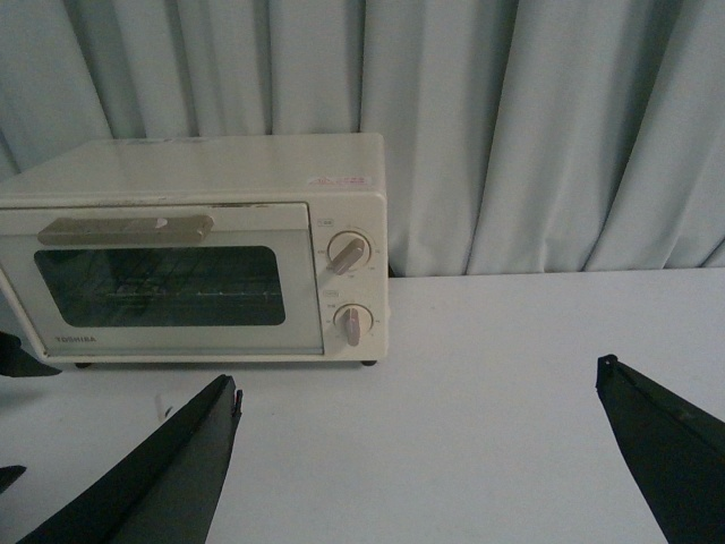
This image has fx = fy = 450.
* **fingertip distance (the scratched beige handle at (66, 231)):** 35.8 centimeters
